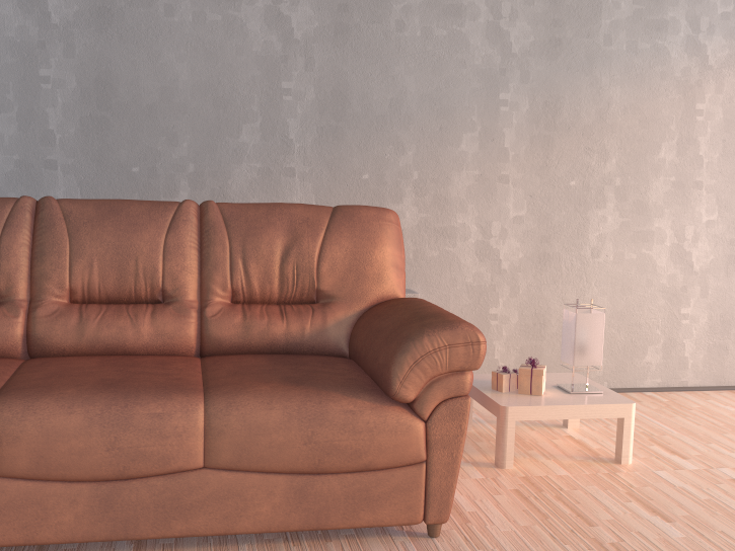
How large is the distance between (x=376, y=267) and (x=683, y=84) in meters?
2.22

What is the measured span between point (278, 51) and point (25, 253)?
1.62 metres

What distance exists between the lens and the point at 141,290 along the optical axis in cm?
308

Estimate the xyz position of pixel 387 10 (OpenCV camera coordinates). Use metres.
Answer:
(0.09, -1.23, 4.19)

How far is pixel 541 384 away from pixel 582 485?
45 cm

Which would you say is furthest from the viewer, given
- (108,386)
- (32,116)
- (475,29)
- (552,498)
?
(475,29)

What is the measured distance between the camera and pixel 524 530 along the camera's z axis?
2.76 m

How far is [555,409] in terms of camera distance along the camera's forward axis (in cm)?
336

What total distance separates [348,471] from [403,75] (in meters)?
2.26

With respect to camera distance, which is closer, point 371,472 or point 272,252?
point 371,472

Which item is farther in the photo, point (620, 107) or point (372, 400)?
point (620, 107)

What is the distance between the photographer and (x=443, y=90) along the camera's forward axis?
169 inches

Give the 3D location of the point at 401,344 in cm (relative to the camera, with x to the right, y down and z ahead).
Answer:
(10, 20, 260)

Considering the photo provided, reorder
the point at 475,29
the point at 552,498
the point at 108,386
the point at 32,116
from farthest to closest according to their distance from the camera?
the point at 475,29, the point at 32,116, the point at 552,498, the point at 108,386

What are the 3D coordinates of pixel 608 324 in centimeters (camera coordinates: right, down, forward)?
(124, 25, 460)

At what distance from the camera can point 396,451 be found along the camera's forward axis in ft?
8.45

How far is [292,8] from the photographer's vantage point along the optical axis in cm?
410

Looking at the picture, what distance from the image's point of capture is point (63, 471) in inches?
94.4

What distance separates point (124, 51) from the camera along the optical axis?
3.98 metres

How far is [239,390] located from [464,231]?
208 centimetres

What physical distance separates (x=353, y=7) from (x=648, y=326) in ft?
7.19

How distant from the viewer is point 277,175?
4.17 metres

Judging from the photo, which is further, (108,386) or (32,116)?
(32,116)
